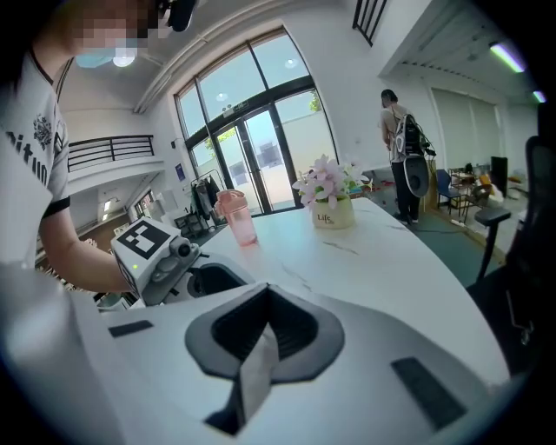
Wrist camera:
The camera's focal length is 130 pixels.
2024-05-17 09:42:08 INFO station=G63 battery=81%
3.8 m: is the surface at (x=234, y=151) farther than that from the camera?
=> nope
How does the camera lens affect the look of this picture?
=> Wide fisheye distortion with dark corners.
Depth comparison between the surface at (x=189, y=189) and the surface at (x=255, y=129): which is farther?
=> surface at (x=189, y=189)
If you measured from the camera, would the cup near (x=236, y=217) or the surface at (x=172, y=195) be closer?
=> cup near (x=236, y=217)
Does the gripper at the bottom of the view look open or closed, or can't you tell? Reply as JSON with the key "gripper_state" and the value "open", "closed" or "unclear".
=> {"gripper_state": "unclear"}
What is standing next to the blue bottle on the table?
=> The bottle is pink, beside a flower pot.
Work out how far the surface at (x=234, y=151) is from the cup near (x=236, y=217). Use metres. Number only.
=> 2.99
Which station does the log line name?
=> The log line names station G63.
